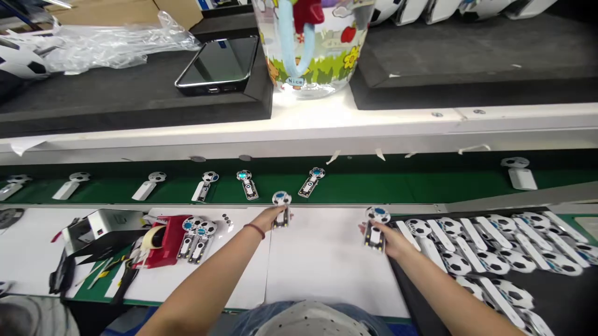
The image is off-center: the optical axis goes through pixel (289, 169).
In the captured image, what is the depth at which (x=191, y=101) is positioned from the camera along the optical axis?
124mm

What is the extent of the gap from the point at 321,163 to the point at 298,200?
0.823 ft

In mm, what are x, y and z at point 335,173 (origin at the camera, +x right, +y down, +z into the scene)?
(198, 24, 629)

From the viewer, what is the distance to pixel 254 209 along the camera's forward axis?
597mm

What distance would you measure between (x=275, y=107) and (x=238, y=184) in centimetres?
61.9

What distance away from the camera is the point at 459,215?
20.33 inches

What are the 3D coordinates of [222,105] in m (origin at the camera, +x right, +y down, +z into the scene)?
(-0.055, -0.069, 0.121)

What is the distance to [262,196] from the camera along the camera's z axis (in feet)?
2.272

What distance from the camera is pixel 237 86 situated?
0.482 ft

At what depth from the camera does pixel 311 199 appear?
0.630 m

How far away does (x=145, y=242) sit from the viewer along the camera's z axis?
0.466m

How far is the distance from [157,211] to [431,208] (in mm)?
1108

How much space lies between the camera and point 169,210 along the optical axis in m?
0.630

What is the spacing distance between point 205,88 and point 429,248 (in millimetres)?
716

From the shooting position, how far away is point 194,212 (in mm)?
604

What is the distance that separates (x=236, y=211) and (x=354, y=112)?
61.6cm

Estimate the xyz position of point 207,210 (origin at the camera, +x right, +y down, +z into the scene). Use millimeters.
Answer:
(-339, 231, 607)

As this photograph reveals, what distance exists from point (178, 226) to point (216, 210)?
13.6 cm
